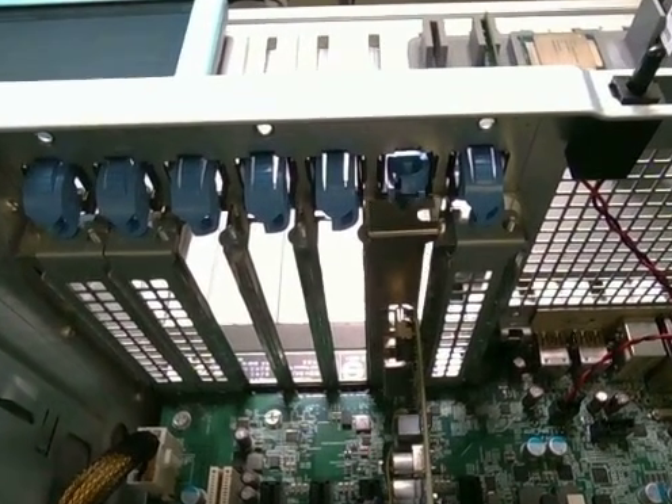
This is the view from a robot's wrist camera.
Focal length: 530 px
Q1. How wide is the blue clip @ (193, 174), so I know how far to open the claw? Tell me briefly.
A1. The width of the blue clip @ (193, 174) is 0.013 metres.

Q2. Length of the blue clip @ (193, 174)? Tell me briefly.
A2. The span of the blue clip @ (193, 174) along its longest direction is 0.022 metres.

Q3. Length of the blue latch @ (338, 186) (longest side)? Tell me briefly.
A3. In real life, the blue latch @ (338, 186) is about 0.021 metres long.

